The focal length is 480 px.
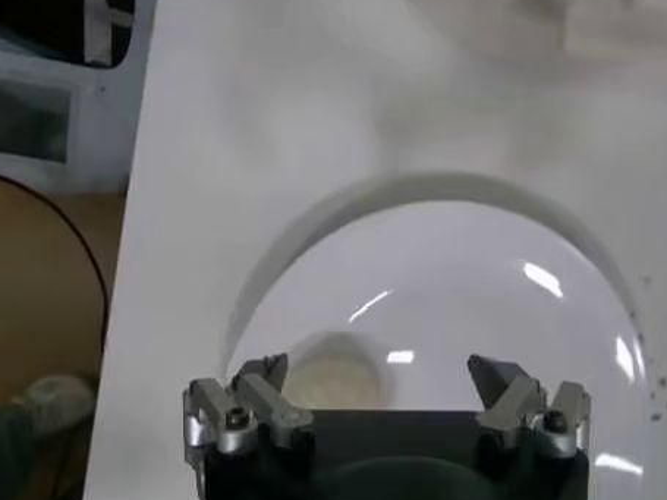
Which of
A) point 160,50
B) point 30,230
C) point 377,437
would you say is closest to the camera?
point 377,437

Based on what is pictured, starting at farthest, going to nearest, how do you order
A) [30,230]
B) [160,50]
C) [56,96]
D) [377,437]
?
[30,230] > [56,96] > [160,50] > [377,437]

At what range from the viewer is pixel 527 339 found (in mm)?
361

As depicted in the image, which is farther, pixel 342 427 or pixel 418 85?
pixel 418 85

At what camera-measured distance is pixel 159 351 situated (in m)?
0.352

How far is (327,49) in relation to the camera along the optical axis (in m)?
0.352

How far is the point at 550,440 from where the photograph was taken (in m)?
0.144

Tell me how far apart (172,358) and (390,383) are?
161mm

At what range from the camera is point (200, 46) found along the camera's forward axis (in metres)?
0.348

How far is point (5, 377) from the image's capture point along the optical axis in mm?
1098

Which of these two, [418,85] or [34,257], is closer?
[418,85]

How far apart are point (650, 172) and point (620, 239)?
0.059 meters

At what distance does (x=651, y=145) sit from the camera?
0.367 metres

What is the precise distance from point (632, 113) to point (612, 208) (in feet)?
0.253

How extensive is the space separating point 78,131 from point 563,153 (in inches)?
31.22

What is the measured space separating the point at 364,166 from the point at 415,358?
14.9 centimetres

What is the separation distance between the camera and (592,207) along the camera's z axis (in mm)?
366

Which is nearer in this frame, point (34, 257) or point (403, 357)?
point (403, 357)

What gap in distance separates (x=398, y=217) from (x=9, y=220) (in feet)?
3.498

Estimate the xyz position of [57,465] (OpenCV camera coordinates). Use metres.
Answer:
(-0.628, 0.493, 1.120)

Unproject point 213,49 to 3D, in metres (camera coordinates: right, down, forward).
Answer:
(-0.086, -0.144, 0.348)

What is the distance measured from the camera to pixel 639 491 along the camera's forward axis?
0.371m

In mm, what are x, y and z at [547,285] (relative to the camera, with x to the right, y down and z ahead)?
(161, 26, 352)
